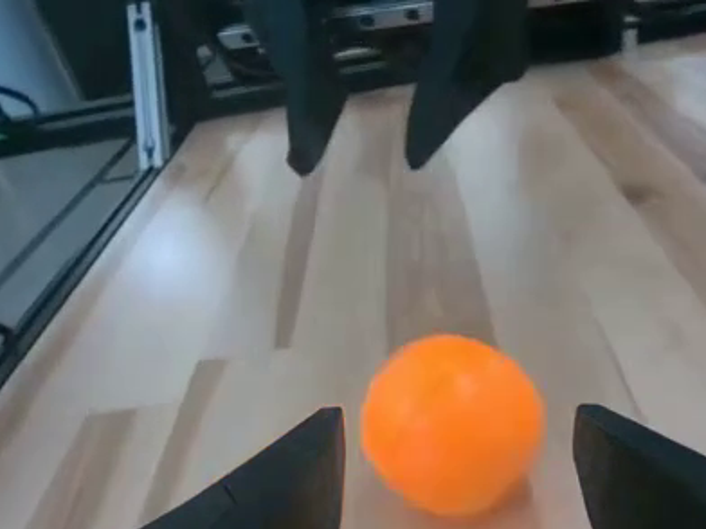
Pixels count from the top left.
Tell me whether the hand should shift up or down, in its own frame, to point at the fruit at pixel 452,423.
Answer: The gripper should go down.
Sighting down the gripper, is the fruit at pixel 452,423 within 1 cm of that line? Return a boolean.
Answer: false
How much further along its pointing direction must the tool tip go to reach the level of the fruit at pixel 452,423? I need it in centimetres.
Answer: Still 3.8 cm.
